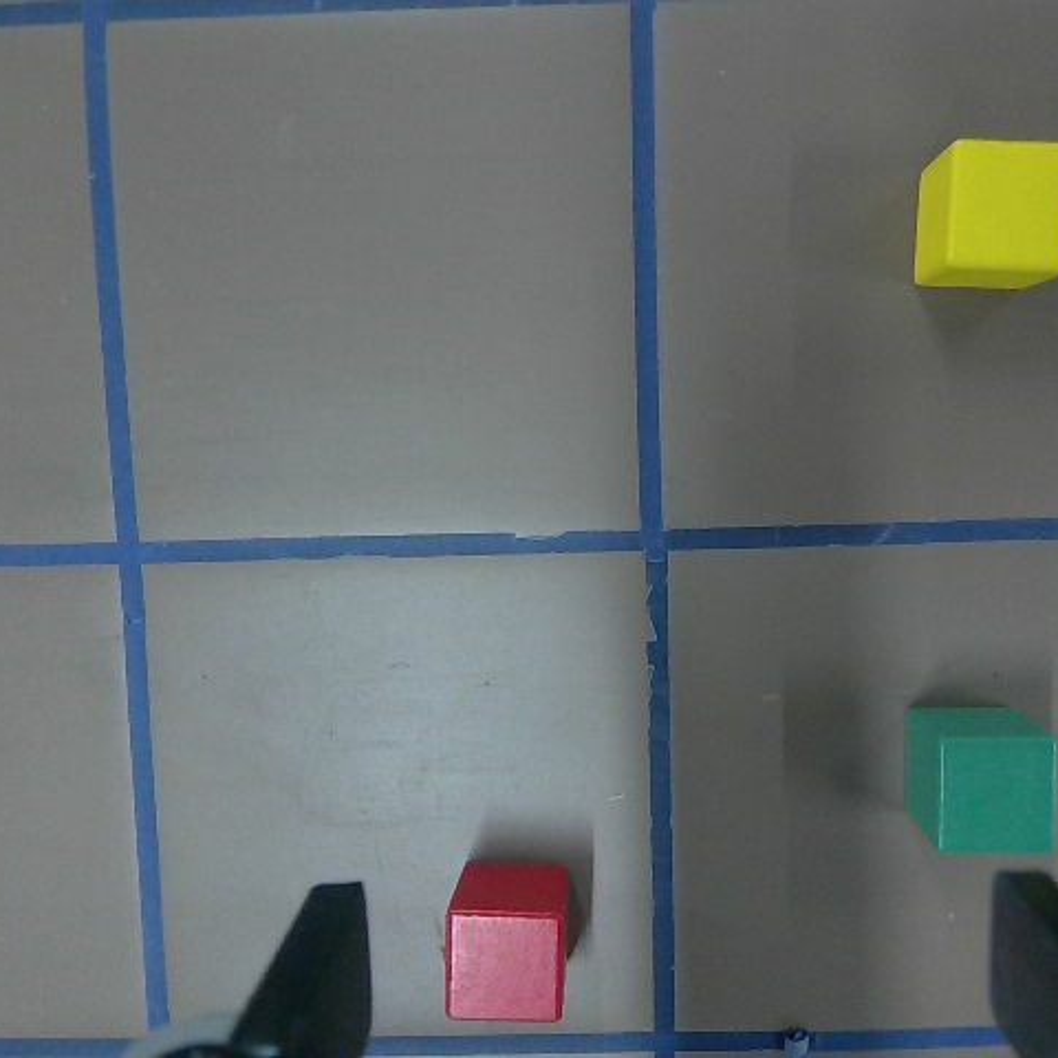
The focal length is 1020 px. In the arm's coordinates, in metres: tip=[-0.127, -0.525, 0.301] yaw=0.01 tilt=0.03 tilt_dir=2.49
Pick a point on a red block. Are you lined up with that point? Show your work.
Red block: pixel (505, 948)
Where the gripper would land: (635, 598)
Offset right in the image: about -0.057 m
Offset up in the image: about -0.145 m
Image right, in the arm's axes = (cos(yaw), sin(yaw)) = (cos(0.01), sin(0.01)) = (1.000, 0.010)
Image up, in the arm's axes = (-sin(yaw), cos(yaw)) = (-0.010, 1.000)
Move = offset right * image right + offset up * image up = -0.057 * (1.000, 0.010) + (-0.145) * (-0.010, 1.000) = (-0.056, -0.146) m
New position = tip + move = (-0.127, -0.525) + (-0.056, -0.146) = (-0.183, -0.671) m
Length of the move = sqrt((-0.056)^2 + (-0.146)^2) = 0.156 m
Lined up (within 0.02 m)? 0.156 >= 0.02, so no
